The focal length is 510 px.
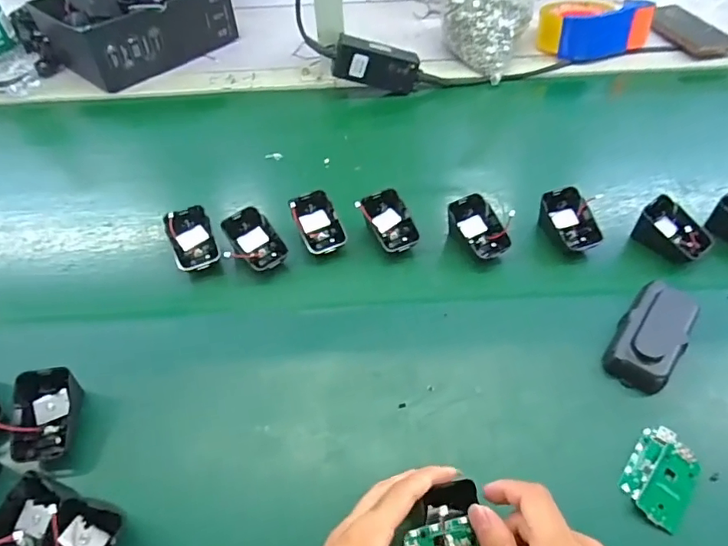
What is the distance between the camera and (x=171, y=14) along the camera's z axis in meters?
0.751

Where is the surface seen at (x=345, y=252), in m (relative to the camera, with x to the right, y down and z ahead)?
(-0.019, -0.021, 0.538)

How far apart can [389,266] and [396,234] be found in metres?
0.036

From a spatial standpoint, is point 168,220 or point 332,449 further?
point 168,220

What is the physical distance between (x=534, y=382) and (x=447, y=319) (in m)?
0.093

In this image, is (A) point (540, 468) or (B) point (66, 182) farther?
(B) point (66, 182)

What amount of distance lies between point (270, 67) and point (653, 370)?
68.0 cm

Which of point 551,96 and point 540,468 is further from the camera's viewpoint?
point 551,96

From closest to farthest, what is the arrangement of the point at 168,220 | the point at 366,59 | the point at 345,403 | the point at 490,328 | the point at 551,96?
1. the point at 345,403
2. the point at 490,328
3. the point at 168,220
4. the point at 366,59
5. the point at 551,96

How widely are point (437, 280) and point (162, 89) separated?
52.4 cm

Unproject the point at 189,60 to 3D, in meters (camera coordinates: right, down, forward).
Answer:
(-0.280, -0.342, 0.823)

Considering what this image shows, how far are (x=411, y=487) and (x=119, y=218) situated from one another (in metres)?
0.449

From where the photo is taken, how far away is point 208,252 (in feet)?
1.752

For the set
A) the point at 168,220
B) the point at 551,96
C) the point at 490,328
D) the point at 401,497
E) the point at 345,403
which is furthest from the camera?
the point at 551,96

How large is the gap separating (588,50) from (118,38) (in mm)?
680

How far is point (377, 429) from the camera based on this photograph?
1.357ft

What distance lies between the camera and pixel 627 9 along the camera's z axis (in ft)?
2.431

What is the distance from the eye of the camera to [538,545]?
0.297 meters

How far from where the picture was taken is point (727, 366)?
0.438 meters

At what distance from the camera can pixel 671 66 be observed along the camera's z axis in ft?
2.498

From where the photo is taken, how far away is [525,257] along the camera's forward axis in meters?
0.540

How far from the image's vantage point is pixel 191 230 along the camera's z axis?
536mm

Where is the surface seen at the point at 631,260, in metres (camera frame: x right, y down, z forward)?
(0.279, -0.013, 0.535)
